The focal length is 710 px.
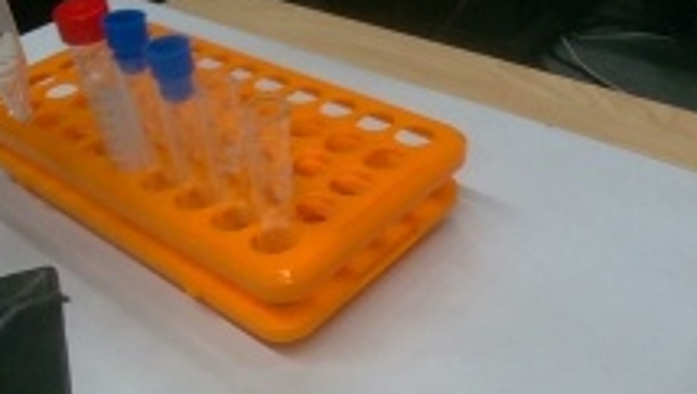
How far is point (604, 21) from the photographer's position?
204.3 centimetres

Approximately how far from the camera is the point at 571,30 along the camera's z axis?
198.3 cm

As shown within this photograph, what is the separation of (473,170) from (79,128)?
0.658 feet

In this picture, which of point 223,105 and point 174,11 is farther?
point 174,11

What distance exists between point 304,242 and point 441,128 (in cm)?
9.5

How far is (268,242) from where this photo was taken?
26.7 cm

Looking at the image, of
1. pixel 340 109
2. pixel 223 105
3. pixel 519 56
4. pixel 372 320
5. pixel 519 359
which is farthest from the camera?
pixel 519 56

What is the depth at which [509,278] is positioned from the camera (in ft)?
1.01

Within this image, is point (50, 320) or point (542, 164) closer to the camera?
point (50, 320)

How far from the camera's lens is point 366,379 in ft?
0.88

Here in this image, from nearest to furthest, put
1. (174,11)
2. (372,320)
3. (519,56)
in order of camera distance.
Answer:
(372,320)
(174,11)
(519,56)

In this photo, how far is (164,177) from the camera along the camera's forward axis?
305mm

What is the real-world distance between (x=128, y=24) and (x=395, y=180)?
117 mm

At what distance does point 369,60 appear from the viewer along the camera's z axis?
1.754 feet

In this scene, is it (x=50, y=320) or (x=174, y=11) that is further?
(x=174, y=11)

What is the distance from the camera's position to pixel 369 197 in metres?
0.28

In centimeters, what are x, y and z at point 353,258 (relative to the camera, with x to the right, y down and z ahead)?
(0.2, 2.6, 28.9)

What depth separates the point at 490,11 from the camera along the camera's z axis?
1621mm

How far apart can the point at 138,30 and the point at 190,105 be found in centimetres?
3.3

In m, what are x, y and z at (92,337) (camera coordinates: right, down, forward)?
(-0.108, 0.059, 0.294)

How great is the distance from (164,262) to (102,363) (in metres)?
0.05

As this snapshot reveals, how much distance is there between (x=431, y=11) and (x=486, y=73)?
116.1cm

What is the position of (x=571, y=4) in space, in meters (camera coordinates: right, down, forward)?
(0.592, -0.507, 1.935)
